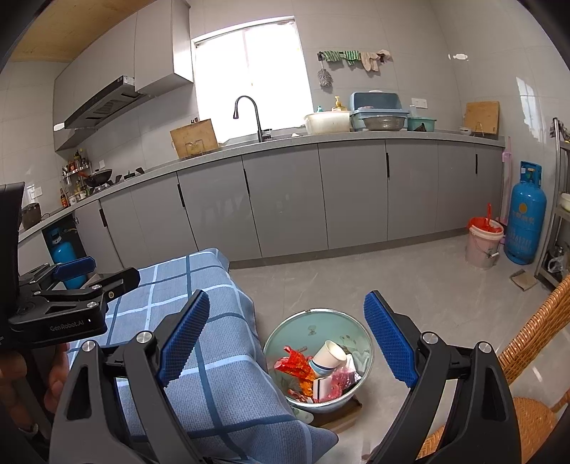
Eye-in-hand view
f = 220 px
Question: What is the distance between the camera and the surface at (355, 129)? Tell me briefly.
Answer: Roughly 4.0 ft.

Question: The grey cabinets at (285, 200) are how far from the camera? Tell me briefly.
Answer: It's about 4.1 ft away.

Question: Can you tell how far the surface at (100, 220) is from the camera? Tell me briefly.
Answer: 4.3 ft, roughly.

Question: Find a pale green bin. Give the pixel, then the depth in feet.
Answer: (313, 323), 1.6 ft

Question: Looking from the camera, how much further away is the surface at (388, 220) than the crumpled red wrapper at (294, 362)? Tell me briefly.
Answer: It's 2.9 ft deeper.

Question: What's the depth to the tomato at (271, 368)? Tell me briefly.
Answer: I don't see any tomato in this image.

